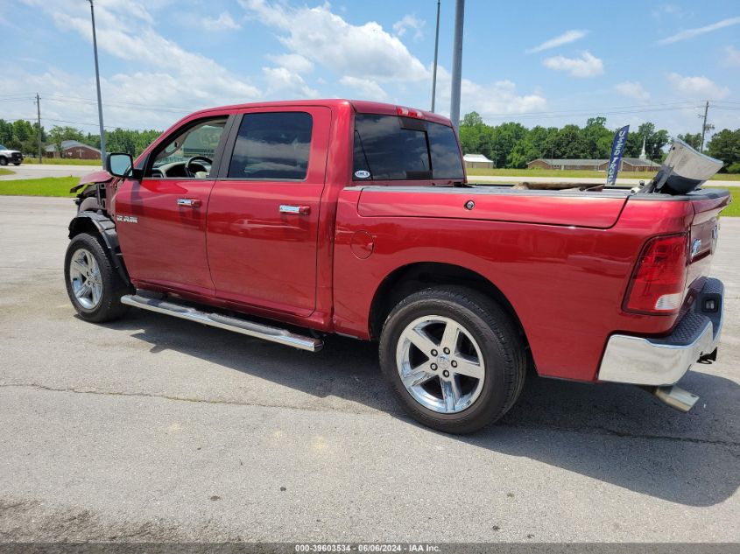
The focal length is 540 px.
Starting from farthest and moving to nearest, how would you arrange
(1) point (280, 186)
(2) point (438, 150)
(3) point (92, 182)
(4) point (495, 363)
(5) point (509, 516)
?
(3) point (92, 182)
(2) point (438, 150)
(1) point (280, 186)
(4) point (495, 363)
(5) point (509, 516)

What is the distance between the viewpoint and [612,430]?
3.29 meters

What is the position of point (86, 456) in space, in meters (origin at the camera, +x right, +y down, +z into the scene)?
(-1.53, 0.97, 2.90)

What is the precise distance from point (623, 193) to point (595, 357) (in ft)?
2.70

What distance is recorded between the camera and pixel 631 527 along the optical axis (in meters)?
2.39

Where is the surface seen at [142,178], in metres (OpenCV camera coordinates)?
(-1.97, -0.86, 4.66)

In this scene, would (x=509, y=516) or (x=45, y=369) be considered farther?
(x=45, y=369)

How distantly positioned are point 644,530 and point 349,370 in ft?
7.57

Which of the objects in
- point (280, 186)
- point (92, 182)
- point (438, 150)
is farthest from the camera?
point (92, 182)

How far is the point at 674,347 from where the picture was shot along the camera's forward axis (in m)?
2.50

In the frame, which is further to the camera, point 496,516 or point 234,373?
point 234,373

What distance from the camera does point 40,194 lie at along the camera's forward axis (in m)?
20.6

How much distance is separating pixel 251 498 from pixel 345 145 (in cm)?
218

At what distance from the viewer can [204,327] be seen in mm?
5227

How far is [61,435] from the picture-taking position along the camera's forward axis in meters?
3.12

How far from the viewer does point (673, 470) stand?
285cm

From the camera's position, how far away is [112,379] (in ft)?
12.8

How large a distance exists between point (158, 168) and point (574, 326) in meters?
3.78

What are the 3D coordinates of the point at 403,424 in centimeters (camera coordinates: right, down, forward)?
(21, 91, 334)

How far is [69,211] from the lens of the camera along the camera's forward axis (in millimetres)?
15484

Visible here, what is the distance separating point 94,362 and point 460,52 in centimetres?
712

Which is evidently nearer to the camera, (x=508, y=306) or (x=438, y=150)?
(x=508, y=306)

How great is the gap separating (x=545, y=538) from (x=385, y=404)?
1.47 meters
